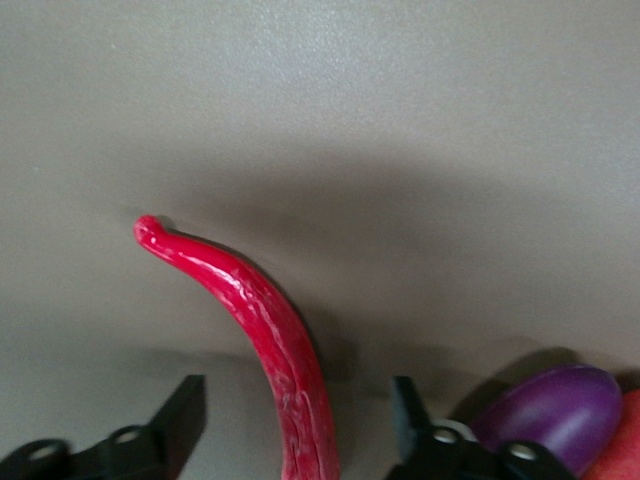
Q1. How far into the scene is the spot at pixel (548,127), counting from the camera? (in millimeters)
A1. Around 138 millimeters.

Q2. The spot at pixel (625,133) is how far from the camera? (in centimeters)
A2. Around 13.8 centimeters.

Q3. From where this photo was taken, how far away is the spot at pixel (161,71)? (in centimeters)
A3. Somewhere near 13.4 centimeters.

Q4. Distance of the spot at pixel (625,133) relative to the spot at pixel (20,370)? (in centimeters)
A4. I'd say 26.4 centimeters.

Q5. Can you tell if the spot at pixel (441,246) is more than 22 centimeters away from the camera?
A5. Nope.

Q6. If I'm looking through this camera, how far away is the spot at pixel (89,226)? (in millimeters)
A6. About 151 millimeters from the camera.

